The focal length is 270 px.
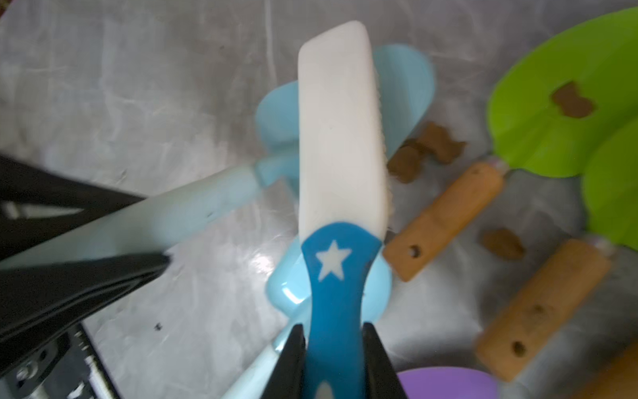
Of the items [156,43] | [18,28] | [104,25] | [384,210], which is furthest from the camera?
[18,28]

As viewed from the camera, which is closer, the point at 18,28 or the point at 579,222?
the point at 579,222

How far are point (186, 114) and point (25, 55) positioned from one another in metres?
0.242

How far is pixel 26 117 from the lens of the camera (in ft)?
0.997

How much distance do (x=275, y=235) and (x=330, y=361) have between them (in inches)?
5.52

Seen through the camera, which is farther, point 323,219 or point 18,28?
point 18,28

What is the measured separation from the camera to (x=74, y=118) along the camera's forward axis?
0.282 m

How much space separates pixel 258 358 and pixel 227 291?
5.2cm

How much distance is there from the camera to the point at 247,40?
22.7 centimetres

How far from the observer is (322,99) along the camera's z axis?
0.365ft

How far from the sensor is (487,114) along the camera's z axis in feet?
0.552

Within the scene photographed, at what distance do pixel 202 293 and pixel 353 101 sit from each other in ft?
0.636

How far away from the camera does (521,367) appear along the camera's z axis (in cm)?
13.1

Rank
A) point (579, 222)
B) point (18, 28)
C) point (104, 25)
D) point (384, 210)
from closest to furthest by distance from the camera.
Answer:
point (384, 210) < point (579, 222) < point (104, 25) < point (18, 28)

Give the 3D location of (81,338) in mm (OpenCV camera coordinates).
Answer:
(-217, 118, 259)

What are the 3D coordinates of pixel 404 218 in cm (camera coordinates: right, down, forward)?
(5.9, 1.2, 18.1)

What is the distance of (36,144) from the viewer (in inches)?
11.65

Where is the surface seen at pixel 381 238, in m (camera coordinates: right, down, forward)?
(0.021, 0.012, 0.088)

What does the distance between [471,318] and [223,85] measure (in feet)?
0.813

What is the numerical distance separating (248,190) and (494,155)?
0.471ft

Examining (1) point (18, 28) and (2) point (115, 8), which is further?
(1) point (18, 28)

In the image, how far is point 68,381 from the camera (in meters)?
0.258

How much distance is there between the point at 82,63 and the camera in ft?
0.932
